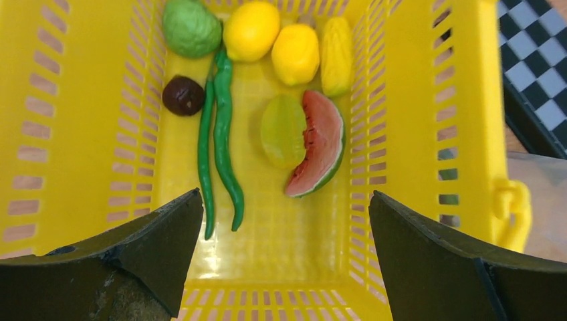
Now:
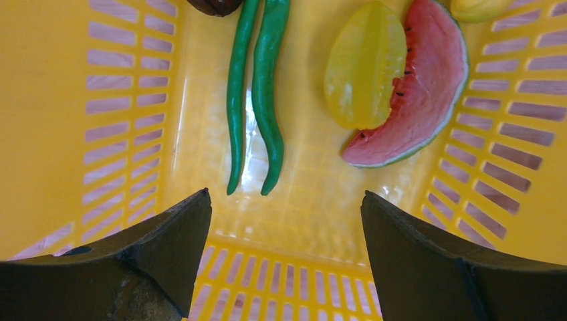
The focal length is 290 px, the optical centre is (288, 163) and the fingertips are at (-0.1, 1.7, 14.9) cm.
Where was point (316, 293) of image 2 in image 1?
[291, 308]
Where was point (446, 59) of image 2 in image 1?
[330, 116]
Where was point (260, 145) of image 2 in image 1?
[225, 198]
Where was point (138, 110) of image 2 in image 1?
[138, 177]
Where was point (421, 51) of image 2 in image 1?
[315, 117]
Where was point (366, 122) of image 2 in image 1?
[293, 159]
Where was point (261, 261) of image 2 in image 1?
[240, 292]
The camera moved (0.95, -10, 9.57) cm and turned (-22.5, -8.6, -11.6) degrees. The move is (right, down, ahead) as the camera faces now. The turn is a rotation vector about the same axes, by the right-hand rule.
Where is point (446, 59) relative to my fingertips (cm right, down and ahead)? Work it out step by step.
In image 1: (330, 116)
Lens distortion: small
Corrected for the turn = (330, 116) rotated by (22.5, 8.6, 11.6) degrees = (410, -3)
Parallax in y = -3 − 59 = -62 px
Pixels from centre = -3 − 163 = -166 px
Depth = (focal length × move down − pixels from centre × move ahead) ÷ parallax = (290 × (-10) − (-166) × 9.57) ÷ (-62) = (-2900 − (-1588.62)) ÷ (-62) = -1311.38 ÷ (-62) = 21.2 cm
Right of the camera ≈ 11.8 cm
Down from the camera ≈ -7.7 cm
From the fingertips = (right, down, depth) − fingertips = (11.8, -7.7, 21.2) − (-0.1, 1.7, 14.9) = (11.9, -9.4, 6.3) cm
Between the fingers? no
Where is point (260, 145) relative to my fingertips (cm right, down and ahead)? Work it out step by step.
In image 1: (225, 198)
Lens distortion: small
Corrected for the turn = (225, 198) rotated by (22.5, 8.6, 11.6) degrees = (274, 74)
Parallax in y = 74 − 145 = -71 px
Pixels from centre = 74 − 163 = -89 px
Depth = (focal length × move down − pixels from centre × move ahead) ÷ parallax = (290 × (-10) − (-89) × 9.57) ÷ (-71) = (-2900 − (-851.73)) ÷ (-71) = -2048.27 ÷ (-71) = 28.8 cm
Right of the camera = (x − centre x) × depth ÷ focal length = (260 − 288) × 28.8 ÷ 290 = -2.8 cm
Down from the camera = (y − centre y) × depth ÷ focal length = (145 − 163) × 28.8 ÷ 290 = -1.8 cm
From the fingertips = (right, down, depth) − fingertips = (-2.8, -1.8, 28.8) − (-0.1, 1.7, 14.9) = (-2.7, -3.5, 13.9) cm
Between the fingers? no
